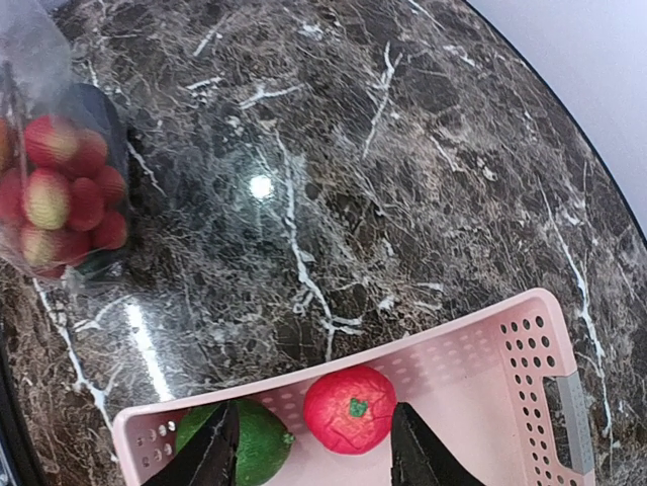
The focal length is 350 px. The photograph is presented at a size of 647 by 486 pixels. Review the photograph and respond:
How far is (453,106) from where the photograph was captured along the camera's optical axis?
32.8 cm

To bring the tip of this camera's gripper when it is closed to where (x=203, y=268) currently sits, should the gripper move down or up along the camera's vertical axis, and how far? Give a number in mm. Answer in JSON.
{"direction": "up", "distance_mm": 31}

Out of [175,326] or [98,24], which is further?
[98,24]

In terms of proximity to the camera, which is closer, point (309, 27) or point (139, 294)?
point (139, 294)

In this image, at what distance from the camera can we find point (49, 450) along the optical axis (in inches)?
9.01

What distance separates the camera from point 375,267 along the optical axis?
0.280m

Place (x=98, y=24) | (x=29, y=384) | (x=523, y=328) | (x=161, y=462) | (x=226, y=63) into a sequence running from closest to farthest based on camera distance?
(x=161, y=462), (x=523, y=328), (x=29, y=384), (x=226, y=63), (x=98, y=24)

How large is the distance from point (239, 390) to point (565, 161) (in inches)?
15.37

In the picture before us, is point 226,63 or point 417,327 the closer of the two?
point 417,327

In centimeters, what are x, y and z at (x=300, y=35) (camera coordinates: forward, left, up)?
(36.0, 1.6, 24.5)

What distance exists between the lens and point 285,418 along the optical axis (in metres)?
0.245

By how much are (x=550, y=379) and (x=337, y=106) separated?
30.3 cm

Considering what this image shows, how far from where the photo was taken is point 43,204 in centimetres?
16.9

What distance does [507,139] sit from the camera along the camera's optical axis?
1.039ft

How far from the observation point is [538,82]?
34.4 cm

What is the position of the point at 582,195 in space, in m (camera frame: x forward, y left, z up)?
(0.299, -0.295, 0.052)

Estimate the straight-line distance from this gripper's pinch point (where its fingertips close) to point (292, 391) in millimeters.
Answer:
169

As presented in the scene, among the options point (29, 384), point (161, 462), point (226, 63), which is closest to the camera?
point (161, 462)

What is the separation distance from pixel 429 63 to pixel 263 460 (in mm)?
410

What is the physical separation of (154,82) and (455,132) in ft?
1.110

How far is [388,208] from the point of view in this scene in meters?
0.295

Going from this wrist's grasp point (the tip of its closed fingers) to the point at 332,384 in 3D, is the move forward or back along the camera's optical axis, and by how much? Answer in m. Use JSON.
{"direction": "forward", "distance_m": 0.106}

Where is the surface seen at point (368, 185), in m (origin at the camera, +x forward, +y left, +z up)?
(0.301, -0.048, 0.051)

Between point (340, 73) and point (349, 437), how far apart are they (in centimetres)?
33.6

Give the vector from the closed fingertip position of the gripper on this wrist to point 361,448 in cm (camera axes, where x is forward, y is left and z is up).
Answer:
(9.2, -2.9, -7.3)

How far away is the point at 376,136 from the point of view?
0.316m

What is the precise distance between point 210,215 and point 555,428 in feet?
1.096
